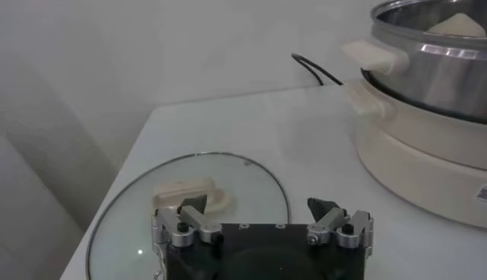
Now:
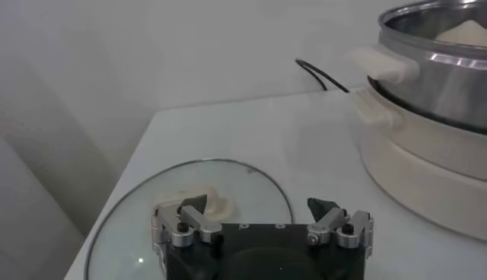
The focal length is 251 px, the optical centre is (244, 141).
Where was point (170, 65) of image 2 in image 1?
[167, 60]
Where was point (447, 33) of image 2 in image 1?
[438, 26]
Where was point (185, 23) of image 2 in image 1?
[182, 19]
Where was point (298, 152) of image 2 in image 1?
[294, 145]
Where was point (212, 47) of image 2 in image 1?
[209, 43]
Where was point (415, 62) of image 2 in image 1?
[405, 52]
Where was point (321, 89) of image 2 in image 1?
[317, 84]
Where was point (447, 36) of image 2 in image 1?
[439, 29]
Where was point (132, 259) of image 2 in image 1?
[131, 251]
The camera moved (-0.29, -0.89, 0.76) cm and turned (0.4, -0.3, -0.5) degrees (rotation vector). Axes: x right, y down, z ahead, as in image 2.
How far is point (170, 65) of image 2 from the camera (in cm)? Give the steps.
In image 1: (167, 60)
Lens distortion: small
Without the rotation = (167, 60) rotated by (-0.4, 0.3, 0.5) degrees = (169, 61)
Shift in y = 61 − 65 = -4 px, too small to triangulate
Depth ≈ 59.7 cm
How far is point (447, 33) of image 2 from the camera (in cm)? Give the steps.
In image 1: (438, 26)
Lens distortion: small
Without the rotation = (438, 26) rotated by (-0.4, 0.3, 0.5) degrees = (440, 29)
Shift in x = 440 − 447 = -7 px, too small to triangulate
Depth ≈ 36.3 cm
